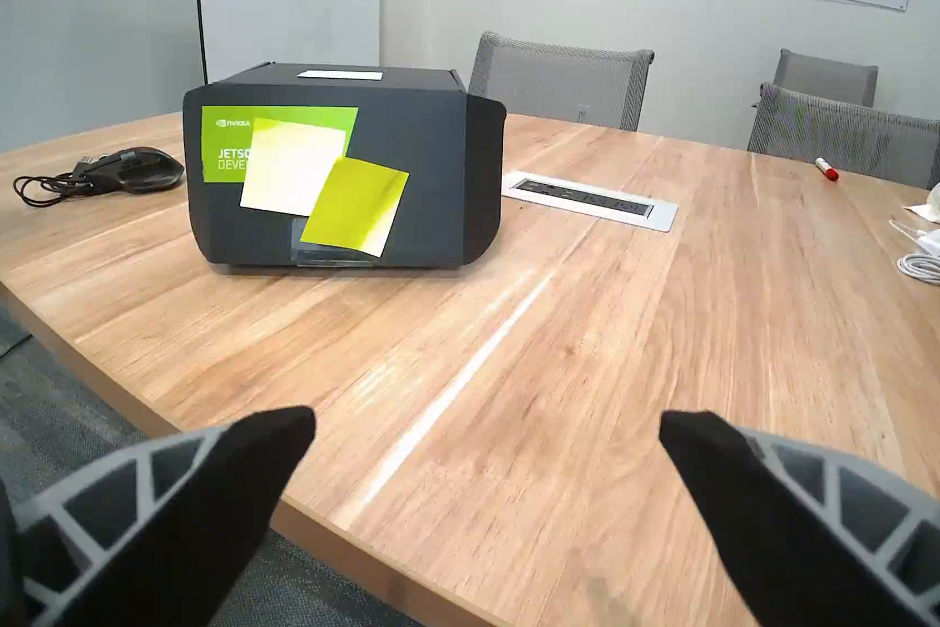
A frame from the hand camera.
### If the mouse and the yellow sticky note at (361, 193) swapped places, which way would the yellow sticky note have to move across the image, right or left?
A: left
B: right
A: left

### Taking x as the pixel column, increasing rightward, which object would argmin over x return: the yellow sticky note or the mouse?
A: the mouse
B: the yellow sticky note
A: the mouse

